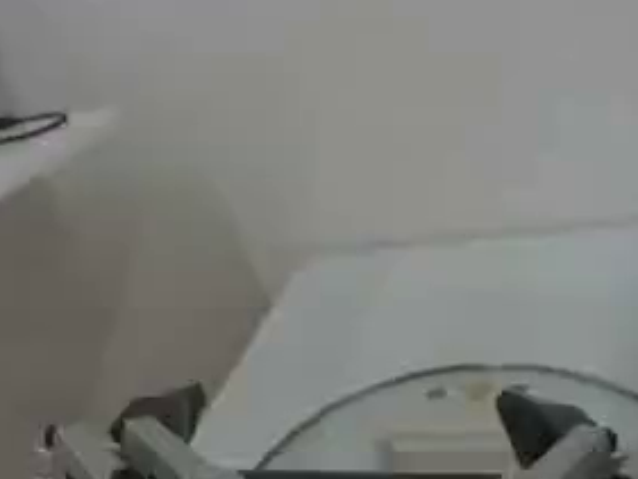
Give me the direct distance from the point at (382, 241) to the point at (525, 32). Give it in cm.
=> 25.5 centimetres
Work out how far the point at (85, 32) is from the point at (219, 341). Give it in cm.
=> 38.9 centimetres
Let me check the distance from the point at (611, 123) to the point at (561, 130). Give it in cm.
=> 4.3 centimetres
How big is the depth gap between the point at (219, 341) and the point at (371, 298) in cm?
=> 23.0 centimetres
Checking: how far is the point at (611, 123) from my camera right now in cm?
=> 67.4 centimetres
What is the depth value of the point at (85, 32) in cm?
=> 79.2 centimetres
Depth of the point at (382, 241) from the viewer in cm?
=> 79.1 centimetres
